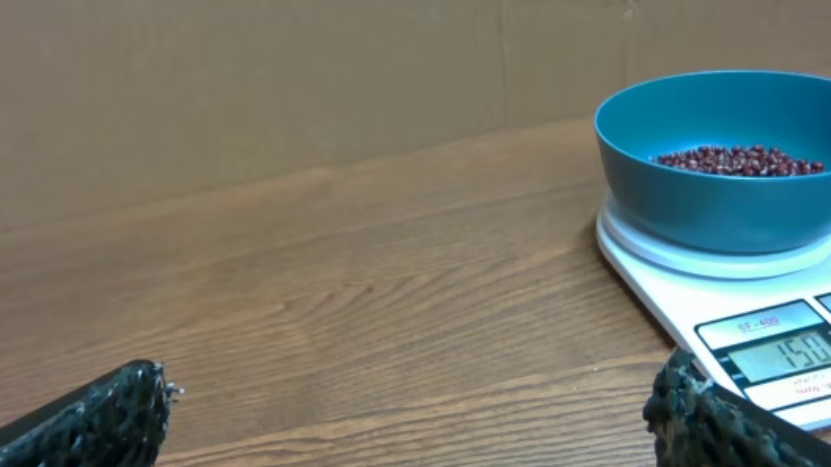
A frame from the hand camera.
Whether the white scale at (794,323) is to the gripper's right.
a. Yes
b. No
a
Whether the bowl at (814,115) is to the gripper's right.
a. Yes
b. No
a
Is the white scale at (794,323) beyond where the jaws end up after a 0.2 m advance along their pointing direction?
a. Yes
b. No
b
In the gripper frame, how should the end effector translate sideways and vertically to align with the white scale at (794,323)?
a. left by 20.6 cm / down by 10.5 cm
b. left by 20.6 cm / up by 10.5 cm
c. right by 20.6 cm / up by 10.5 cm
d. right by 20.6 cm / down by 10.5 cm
d
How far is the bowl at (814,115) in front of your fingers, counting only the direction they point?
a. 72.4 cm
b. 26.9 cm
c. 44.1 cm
b
